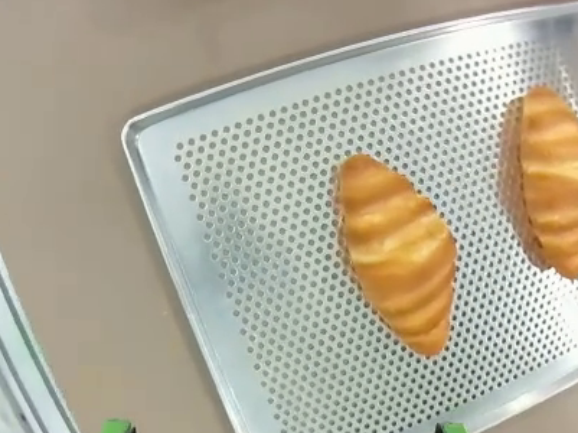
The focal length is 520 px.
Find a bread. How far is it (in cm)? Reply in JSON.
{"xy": [398, 243], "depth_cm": 31.8}
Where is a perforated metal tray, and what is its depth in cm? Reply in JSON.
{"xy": [332, 403], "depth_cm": 37.8}
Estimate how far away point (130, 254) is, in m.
0.341
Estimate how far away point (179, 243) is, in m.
0.343
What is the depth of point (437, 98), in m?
0.348
